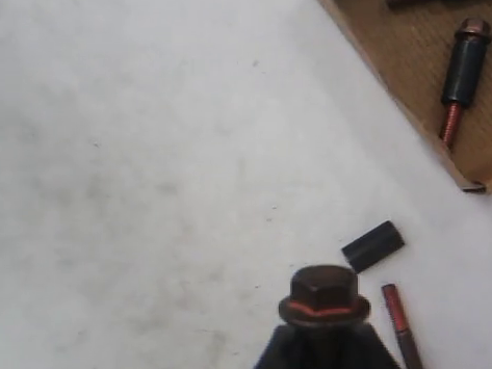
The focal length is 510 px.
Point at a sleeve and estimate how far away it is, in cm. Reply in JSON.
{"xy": [372, 245], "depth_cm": 29.0}
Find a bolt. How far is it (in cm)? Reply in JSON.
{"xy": [324, 296], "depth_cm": 10.9}
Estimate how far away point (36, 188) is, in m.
0.31
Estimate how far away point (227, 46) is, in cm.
30.3
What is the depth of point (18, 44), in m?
0.30
